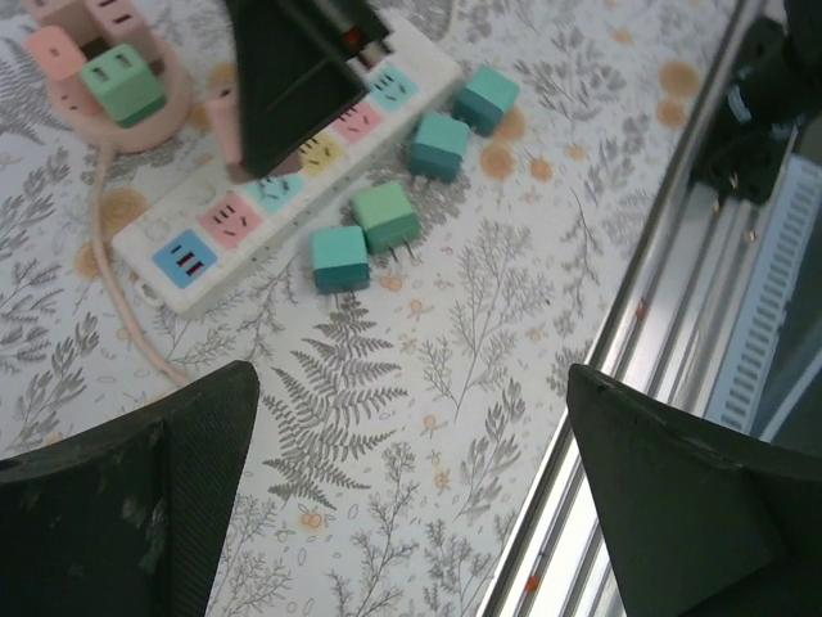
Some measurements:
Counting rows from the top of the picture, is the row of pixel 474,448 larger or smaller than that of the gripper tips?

The row number is larger for pixel 474,448.

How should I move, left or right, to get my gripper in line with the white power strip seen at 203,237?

My answer: left.

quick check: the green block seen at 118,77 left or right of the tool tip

Easy: left.

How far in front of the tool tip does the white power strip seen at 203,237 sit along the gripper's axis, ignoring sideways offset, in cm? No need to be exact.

Estimated 19 centimetres.

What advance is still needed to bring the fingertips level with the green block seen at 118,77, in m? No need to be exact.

Around 0.26 metres to go.

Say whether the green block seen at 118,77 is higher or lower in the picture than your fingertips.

In the picture, the green block seen at 118,77 appears higher than the fingertips.

